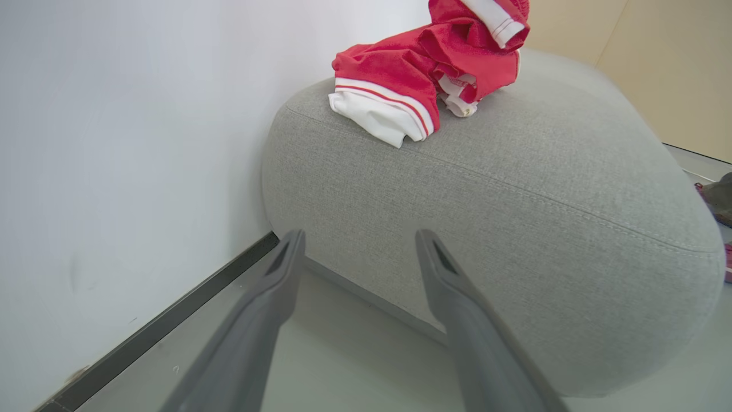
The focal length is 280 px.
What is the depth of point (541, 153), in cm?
27.8
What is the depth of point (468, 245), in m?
0.286
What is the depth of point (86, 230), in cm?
29.3
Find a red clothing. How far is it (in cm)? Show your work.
Position in the image: (412, 74)
Opposite edges: (415, 29), (466, 117)
Span in the image = sqrt((466 - 415)^2 + (117 - 29)^2) = 102 px
Real span: about 11.2 cm
Depth = focal length * real span / span in the image = 280 * 11.2 / 102 = 30.7 cm
